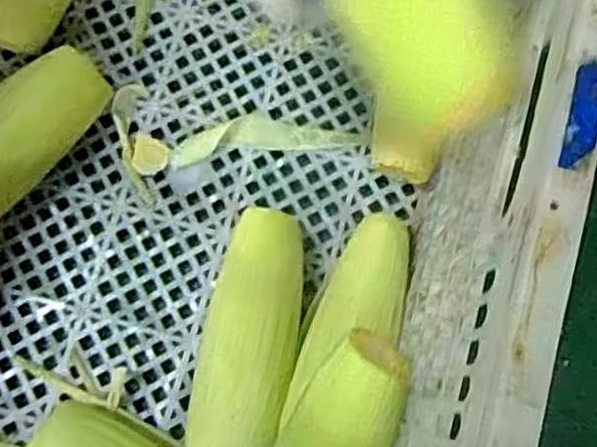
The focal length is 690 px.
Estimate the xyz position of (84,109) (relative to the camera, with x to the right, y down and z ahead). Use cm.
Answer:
(-16.7, -8.9, 54.3)

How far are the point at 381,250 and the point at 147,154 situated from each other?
0.208m

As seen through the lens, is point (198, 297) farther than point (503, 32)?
Yes

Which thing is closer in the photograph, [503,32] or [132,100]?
[503,32]

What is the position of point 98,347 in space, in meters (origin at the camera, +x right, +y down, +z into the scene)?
(-0.154, 0.096, 0.529)

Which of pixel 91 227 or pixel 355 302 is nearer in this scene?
pixel 355 302

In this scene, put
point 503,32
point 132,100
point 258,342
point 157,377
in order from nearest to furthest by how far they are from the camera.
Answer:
point 503,32, point 258,342, point 157,377, point 132,100

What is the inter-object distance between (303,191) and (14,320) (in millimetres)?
248

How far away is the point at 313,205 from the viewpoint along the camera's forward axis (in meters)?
0.553

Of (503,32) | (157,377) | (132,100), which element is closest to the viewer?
(503,32)

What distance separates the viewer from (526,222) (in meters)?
0.241

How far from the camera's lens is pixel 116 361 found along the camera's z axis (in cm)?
52.6

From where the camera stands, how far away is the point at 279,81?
22.80 inches

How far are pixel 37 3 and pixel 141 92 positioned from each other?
104 mm

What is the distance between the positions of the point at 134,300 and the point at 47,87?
17.4cm

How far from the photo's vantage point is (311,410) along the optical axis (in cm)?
37.2

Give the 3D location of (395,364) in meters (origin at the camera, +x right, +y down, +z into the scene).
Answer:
(0.052, 0.075, 0.367)

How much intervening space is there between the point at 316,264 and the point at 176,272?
0.111m

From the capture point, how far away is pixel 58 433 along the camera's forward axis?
1.535 feet

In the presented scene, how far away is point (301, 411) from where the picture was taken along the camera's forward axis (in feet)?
1.239

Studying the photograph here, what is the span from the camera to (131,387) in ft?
1.713

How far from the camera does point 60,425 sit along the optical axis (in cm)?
47.1

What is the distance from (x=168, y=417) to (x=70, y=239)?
0.161 metres
